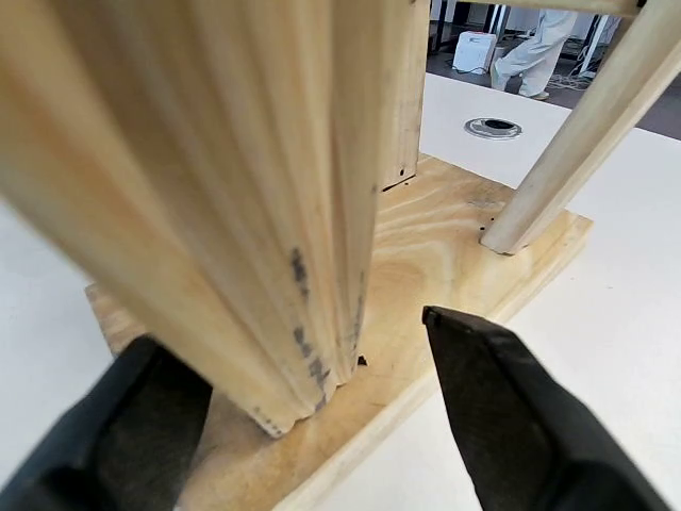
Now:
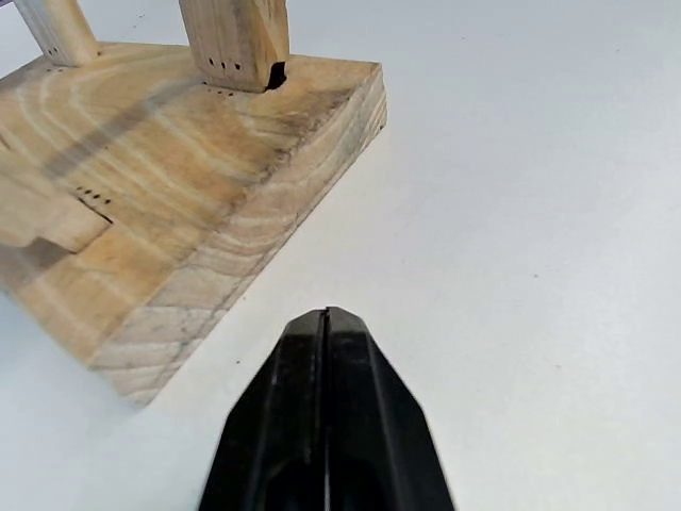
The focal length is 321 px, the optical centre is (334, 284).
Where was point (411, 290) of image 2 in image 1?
out of view
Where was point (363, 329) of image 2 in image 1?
on the gripper
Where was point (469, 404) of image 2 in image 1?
out of view
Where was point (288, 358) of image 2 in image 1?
on the gripper
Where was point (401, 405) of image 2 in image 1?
on the gripper
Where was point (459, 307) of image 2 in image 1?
out of view
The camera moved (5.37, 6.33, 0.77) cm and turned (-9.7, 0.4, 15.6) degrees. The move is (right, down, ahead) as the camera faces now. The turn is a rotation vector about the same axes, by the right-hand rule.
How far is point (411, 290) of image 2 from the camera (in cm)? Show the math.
In image 1: out of view, so can't triangulate
Depth by eye ≈ 11.1 cm
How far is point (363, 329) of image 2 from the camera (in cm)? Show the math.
In image 1: it moves with the camera, so can't triangulate
Depth by eye ≈ 8.2 cm
